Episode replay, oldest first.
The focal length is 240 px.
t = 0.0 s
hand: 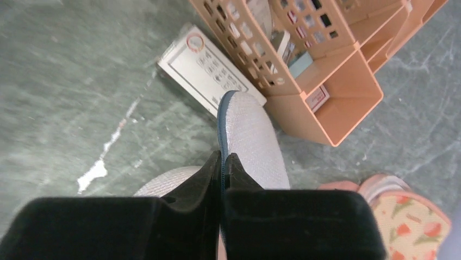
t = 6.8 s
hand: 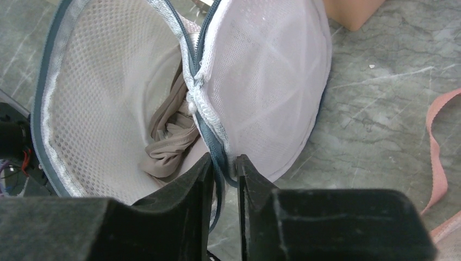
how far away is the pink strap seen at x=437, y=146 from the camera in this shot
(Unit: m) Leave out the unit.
0.18

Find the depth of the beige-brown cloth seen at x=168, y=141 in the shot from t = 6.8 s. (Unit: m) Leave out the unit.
0.23

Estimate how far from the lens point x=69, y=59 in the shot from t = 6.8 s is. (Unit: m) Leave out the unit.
0.18

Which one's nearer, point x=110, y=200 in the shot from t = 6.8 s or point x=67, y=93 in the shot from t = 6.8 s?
point x=110, y=200 in the shot from t = 6.8 s

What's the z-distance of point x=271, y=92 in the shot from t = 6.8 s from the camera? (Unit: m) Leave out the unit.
0.16

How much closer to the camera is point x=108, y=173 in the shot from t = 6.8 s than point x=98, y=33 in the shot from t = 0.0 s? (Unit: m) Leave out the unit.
0.04

